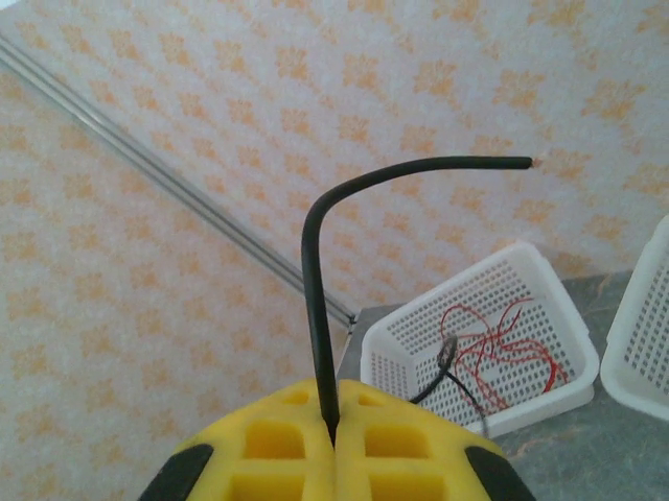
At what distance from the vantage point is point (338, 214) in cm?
76.3

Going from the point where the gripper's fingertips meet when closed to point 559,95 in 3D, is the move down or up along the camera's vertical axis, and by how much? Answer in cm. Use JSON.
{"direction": "up", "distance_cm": 20.2}

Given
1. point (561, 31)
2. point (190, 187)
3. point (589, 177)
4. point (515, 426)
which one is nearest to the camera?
point (561, 31)

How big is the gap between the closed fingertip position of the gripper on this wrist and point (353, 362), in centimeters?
86.1

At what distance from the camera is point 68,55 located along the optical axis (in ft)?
2.225

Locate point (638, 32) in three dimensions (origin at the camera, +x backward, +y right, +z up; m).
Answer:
(-0.374, 0.276, 0.198)

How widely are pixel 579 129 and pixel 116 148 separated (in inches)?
30.66

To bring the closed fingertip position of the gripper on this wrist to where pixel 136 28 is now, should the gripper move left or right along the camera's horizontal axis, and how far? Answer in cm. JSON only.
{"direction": "left", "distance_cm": 29.1}

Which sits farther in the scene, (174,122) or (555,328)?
(174,122)

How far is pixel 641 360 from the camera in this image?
0.451 meters

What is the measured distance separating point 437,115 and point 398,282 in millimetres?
427

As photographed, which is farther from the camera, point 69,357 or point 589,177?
point 69,357

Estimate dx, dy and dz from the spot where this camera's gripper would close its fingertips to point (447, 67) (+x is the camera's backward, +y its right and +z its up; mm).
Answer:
(-371, 124, 241)

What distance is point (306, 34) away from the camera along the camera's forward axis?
1.624 feet

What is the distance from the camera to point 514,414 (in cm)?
48.2

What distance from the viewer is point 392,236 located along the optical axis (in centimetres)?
75.6

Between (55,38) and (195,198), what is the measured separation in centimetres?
35.2

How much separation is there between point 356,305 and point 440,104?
0.622m

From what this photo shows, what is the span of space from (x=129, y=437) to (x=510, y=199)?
74.8 cm

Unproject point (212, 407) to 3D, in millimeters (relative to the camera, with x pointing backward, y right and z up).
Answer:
(-818, -254, -323)

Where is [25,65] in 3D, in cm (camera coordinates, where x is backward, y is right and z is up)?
(-70.9, -54.8, 31.9)

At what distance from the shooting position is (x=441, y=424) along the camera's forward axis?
0.070m

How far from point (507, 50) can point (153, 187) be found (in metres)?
0.696

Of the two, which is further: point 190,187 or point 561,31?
point 190,187

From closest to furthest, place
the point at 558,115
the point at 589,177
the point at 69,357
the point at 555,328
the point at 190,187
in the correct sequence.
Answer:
1. the point at 558,115
2. the point at 589,177
3. the point at 555,328
4. the point at 69,357
5. the point at 190,187

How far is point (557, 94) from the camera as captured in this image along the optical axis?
44.4 centimetres

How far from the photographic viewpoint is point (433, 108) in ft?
1.684
